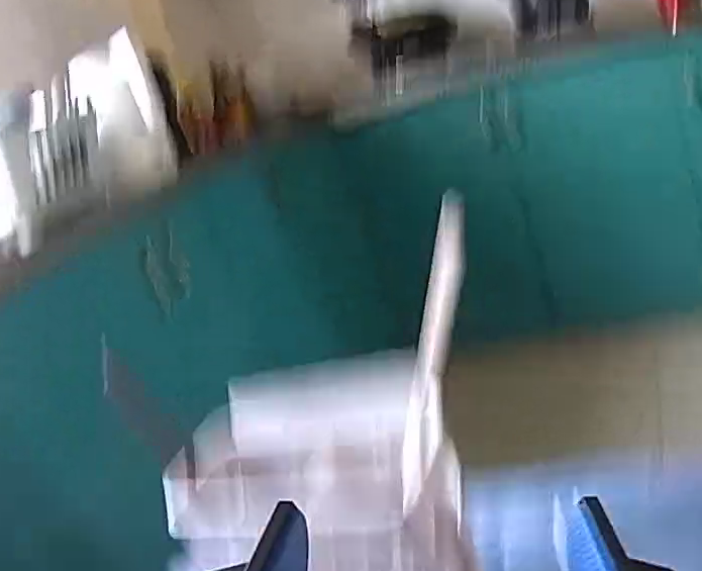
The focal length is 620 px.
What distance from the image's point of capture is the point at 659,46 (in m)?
1.203

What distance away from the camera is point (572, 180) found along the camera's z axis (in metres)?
1.406

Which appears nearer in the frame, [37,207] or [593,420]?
[37,207]

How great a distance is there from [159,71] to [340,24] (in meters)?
0.764

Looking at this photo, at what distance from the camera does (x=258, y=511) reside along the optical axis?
0.287m

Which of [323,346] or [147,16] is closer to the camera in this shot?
[323,346]

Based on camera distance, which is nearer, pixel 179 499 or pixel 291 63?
pixel 179 499

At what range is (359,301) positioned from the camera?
1.564m

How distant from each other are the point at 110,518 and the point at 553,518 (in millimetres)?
653

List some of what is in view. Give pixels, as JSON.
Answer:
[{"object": "clear holder", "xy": [341, 501]}, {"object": "flat light utensil", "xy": [437, 329]}]

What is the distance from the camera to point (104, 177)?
3.371 feet

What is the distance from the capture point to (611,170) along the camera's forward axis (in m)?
1.360

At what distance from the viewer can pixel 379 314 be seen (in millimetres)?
1653

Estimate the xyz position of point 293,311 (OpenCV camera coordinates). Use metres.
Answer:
(-0.121, 0.053, 1.303)

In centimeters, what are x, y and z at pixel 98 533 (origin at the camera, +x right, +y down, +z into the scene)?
(-36.1, 32.7, 76.5)

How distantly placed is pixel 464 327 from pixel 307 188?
1.913ft

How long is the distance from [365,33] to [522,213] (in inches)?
25.51

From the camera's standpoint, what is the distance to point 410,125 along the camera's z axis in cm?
150.1
